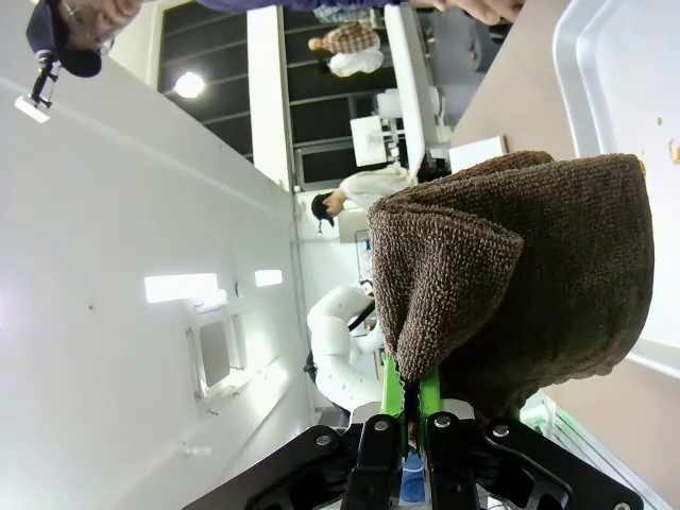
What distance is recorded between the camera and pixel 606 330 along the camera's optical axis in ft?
0.387

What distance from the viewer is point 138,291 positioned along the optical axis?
2.240 meters

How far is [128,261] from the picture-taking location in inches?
85.36

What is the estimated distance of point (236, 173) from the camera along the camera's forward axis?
13.322 feet

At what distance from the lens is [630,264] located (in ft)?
0.360

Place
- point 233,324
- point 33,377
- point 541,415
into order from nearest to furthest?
point 541,415 → point 33,377 → point 233,324

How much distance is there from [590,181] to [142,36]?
6112 millimetres

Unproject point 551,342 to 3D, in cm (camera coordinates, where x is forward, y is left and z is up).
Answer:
(12.3, -7.8, -2.8)

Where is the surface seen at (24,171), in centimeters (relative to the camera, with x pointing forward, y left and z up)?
(136.0, 144.3, 44.2)

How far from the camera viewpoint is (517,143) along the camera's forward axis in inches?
22.52

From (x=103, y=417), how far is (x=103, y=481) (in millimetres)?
364

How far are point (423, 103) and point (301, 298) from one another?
4.166 m

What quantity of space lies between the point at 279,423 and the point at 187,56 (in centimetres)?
567.3

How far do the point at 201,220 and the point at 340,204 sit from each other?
1337 mm

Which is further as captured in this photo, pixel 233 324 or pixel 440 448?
pixel 233 324

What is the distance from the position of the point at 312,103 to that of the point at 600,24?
19.753ft

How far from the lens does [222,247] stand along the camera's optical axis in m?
3.540

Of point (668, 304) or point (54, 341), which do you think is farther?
point (54, 341)

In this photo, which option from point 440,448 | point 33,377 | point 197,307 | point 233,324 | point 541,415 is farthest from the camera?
point 233,324

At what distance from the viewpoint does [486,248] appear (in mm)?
107

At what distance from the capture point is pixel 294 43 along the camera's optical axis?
5.581 metres

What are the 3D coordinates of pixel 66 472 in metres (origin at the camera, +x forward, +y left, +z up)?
(1.340, 1.276, -0.982)
